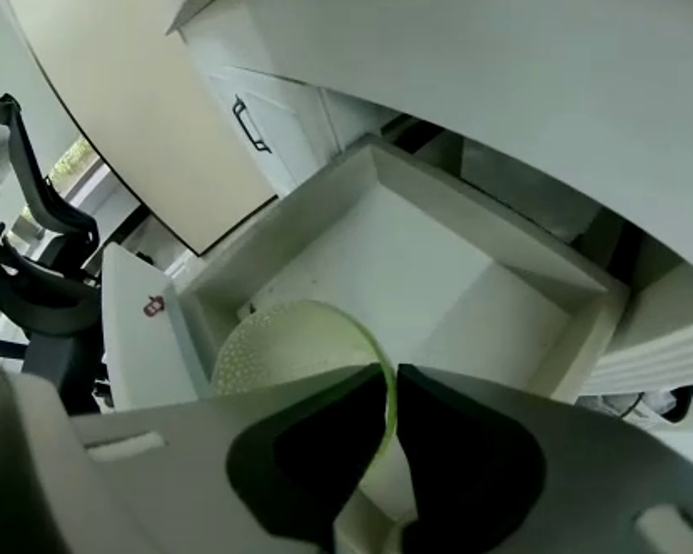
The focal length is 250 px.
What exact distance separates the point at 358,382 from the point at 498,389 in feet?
0.17

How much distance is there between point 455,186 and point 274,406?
0.19 m

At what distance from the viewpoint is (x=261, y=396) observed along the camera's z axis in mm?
85

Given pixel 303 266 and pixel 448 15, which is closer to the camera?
pixel 448 15

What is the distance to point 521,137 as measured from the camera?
0.254 ft

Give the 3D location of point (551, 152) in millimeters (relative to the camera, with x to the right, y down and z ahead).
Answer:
(80, -49, 71)

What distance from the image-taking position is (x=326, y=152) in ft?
0.91

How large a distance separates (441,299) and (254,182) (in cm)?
114.5

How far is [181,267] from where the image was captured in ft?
4.24

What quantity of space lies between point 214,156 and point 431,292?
1.17 metres

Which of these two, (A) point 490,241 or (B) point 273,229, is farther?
(B) point 273,229

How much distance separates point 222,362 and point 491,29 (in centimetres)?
19.8

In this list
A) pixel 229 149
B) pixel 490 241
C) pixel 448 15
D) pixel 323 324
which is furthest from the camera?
pixel 229 149

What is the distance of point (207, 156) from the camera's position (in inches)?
39.35

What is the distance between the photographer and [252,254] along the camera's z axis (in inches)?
9.57

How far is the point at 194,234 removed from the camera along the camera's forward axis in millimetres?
1142

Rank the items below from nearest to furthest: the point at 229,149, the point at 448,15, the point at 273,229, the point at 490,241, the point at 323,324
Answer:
1. the point at 448,15
2. the point at 323,324
3. the point at 490,241
4. the point at 273,229
5. the point at 229,149

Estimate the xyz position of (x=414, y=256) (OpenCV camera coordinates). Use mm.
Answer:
(64, -19, 231)

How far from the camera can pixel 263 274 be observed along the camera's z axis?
26.4 centimetres

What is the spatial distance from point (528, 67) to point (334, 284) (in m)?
0.22

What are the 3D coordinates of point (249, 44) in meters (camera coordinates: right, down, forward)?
(-0.115, -0.234, 0.199)

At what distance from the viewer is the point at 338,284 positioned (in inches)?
9.81
